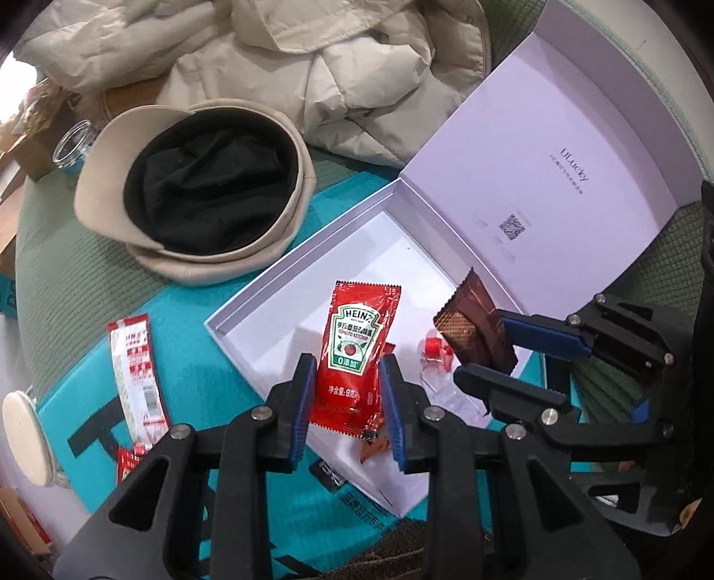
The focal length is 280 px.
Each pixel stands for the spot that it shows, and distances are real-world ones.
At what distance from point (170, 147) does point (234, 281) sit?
0.575ft

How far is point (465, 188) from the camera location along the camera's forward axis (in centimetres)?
22.1

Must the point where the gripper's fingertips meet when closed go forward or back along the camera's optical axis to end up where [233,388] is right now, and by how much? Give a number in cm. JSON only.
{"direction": "forward", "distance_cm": 9.5}

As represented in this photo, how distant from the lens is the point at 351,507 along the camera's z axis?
212mm

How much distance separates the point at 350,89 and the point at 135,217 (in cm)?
24.8

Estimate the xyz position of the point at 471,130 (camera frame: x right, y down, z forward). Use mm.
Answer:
(105, -139, 195)

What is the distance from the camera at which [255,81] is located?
22.5 centimetres

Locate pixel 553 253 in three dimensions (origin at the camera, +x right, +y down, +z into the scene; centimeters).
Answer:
(18.9, -3.4, 20.5)

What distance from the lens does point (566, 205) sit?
0.183 m

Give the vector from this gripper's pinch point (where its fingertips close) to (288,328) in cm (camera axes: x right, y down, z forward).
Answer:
(-6.0, 0.2, 12.3)

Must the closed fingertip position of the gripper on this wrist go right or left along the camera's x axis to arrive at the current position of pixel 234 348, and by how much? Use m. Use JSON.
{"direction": "left", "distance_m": 0.109}

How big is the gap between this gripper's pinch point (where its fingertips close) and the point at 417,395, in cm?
4.7

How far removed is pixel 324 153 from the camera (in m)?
0.322

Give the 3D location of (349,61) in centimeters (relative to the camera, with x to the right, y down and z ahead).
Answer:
(-0.3, -23.5, 21.0)

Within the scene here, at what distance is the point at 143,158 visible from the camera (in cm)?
21.0

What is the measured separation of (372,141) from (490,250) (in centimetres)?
18.1

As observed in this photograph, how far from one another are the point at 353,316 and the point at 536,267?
0.201 metres

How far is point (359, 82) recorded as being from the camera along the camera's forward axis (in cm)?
22.0

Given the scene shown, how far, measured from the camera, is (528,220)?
0.679 ft

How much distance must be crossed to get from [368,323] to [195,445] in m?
0.089

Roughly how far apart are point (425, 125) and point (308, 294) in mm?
229

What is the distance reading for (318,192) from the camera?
11.88 inches

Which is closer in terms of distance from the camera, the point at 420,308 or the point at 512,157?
the point at 512,157

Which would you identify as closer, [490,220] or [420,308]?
[490,220]
